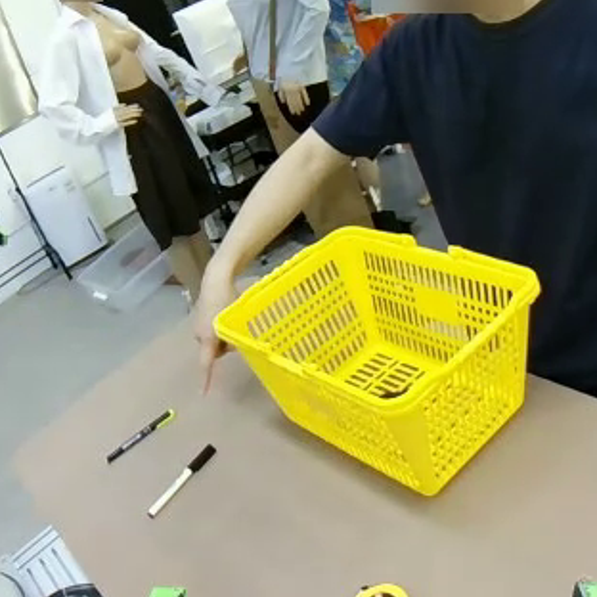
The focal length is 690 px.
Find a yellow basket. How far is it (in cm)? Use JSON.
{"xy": [385, 343], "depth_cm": 103.5}
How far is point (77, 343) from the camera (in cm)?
330.4
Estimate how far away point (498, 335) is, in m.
0.74
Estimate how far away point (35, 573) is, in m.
1.08
